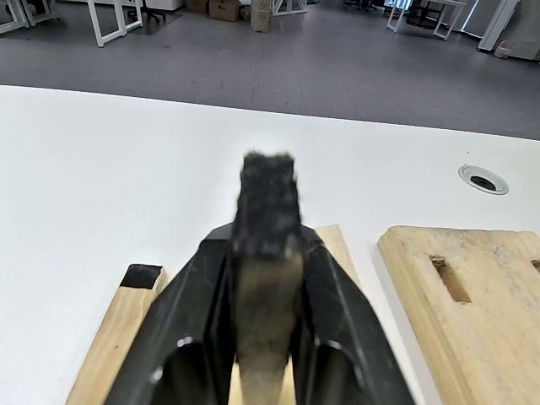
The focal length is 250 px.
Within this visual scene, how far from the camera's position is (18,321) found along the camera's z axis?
6.15 inches

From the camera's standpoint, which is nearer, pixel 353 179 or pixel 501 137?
pixel 353 179

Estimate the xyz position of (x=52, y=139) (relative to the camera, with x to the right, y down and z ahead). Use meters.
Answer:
(-0.246, -0.086, 0.288)

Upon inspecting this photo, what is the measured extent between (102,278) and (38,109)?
299 mm

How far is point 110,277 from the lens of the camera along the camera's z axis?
18.4cm

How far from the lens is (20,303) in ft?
0.538

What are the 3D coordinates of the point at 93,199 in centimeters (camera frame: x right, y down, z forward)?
(-16.1, -1.5, 23.3)

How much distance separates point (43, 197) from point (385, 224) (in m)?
0.317

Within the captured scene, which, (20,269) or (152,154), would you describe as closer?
(20,269)

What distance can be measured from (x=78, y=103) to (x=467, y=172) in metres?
0.531

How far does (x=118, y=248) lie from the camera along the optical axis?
20.1cm

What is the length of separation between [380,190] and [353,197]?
40 millimetres

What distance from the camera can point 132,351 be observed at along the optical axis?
0.052 metres

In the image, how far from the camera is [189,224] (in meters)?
0.224

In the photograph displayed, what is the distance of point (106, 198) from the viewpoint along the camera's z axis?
236 millimetres

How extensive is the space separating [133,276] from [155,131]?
0.219 meters

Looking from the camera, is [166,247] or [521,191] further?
[521,191]

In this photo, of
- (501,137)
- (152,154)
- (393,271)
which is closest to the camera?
(393,271)

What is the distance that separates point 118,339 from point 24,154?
0.251m

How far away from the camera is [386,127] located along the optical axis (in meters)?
0.399

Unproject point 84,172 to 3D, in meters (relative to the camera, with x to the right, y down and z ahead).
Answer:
(-0.186, -0.043, 0.257)

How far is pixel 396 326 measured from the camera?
179 millimetres

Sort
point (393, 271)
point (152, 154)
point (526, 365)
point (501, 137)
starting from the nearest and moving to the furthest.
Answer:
point (526, 365) → point (393, 271) → point (152, 154) → point (501, 137)
